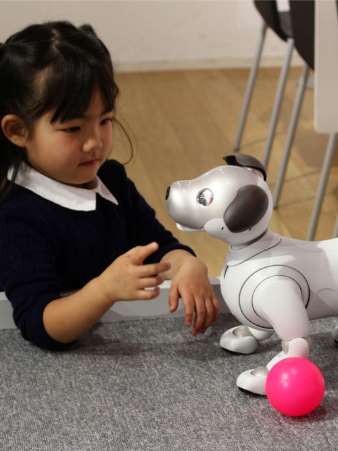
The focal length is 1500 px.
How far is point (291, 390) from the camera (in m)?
1.779
